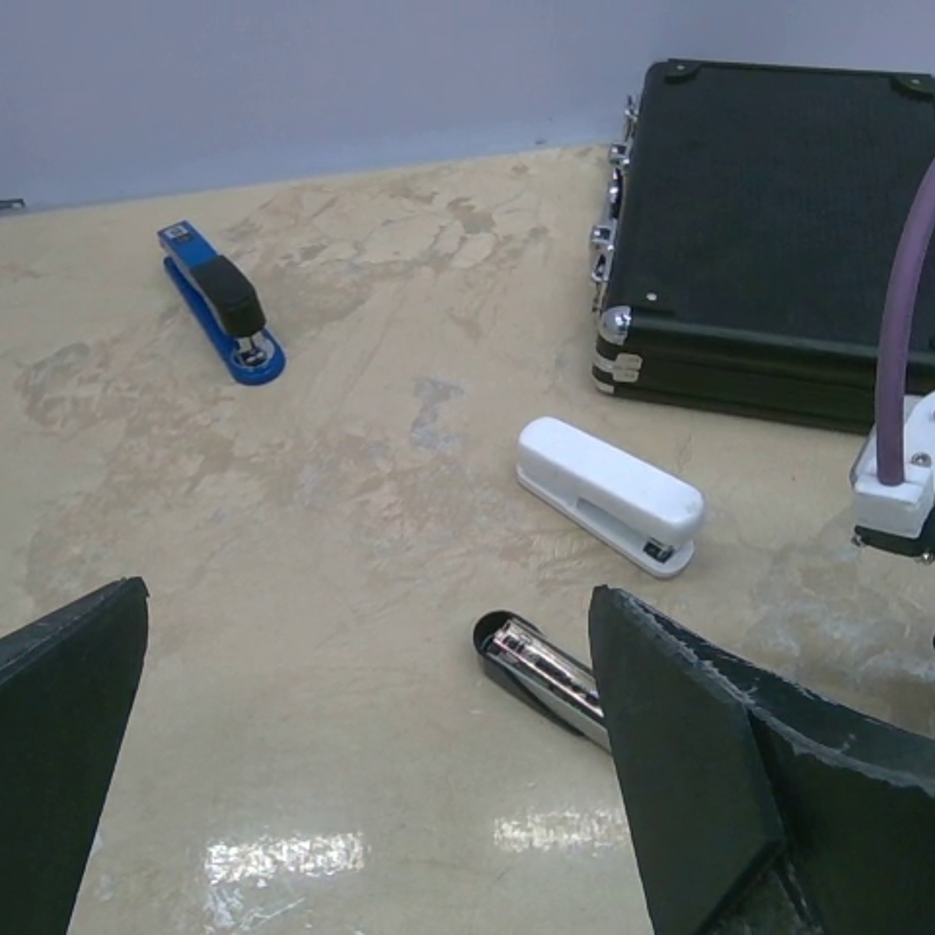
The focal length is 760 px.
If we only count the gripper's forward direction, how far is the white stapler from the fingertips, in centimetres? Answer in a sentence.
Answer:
The white stapler lies ahead of the gripper tips, along the gripper axis, by 15.1 centimetres.
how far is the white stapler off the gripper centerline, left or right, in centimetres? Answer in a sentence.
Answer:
Lining my fingers up with the white stapler takes a sideways move of 12.0 centimetres to the right.
